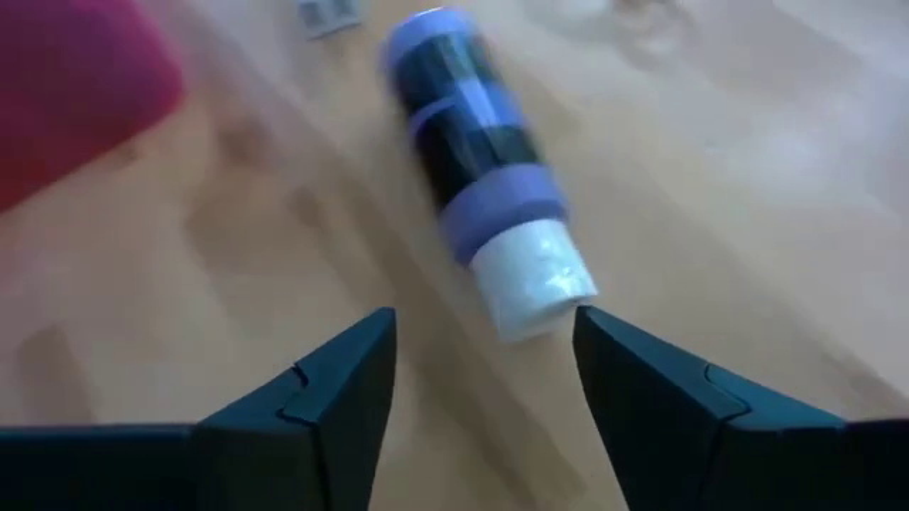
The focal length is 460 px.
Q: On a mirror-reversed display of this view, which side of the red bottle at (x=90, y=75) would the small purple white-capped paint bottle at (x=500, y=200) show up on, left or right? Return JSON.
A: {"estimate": "left"}
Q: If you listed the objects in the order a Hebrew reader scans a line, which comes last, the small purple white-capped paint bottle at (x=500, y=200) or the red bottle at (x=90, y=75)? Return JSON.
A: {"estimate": "the red bottle"}
